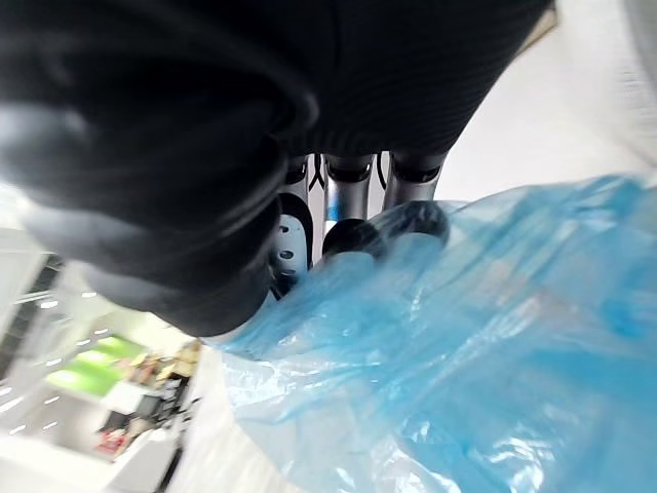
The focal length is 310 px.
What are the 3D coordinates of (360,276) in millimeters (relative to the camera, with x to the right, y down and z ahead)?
(14, 6, 105)

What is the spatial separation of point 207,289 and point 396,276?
0.06 metres

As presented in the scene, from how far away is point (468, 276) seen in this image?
0.387 ft

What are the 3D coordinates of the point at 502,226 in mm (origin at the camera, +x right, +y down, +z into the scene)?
(78, -14, 132)

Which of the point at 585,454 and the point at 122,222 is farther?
the point at 585,454

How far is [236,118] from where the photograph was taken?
0.152 ft

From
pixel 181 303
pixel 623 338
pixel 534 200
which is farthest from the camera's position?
pixel 534 200

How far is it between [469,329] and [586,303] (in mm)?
54

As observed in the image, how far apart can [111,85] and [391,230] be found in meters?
0.09

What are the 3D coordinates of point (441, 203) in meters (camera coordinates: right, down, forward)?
(0.047, -0.022, 0.120)

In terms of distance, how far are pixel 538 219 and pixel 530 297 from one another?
0.129 feet

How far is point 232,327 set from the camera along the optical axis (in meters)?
0.10

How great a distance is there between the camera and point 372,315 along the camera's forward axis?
4.03 inches

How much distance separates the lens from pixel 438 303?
110 millimetres

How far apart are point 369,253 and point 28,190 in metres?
0.09

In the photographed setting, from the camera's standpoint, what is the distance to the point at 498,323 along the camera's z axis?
0.365 ft

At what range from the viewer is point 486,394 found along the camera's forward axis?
9.7 centimetres

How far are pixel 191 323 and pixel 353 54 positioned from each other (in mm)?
74

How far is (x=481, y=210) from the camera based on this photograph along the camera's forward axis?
0.14 metres

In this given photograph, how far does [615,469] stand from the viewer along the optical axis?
8.2 centimetres

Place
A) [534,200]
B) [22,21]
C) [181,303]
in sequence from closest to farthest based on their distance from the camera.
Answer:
1. [22,21]
2. [181,303]
3. [534,200]

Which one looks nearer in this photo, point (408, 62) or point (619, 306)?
point (408, 62)

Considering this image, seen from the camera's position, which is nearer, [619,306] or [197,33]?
[197,33]
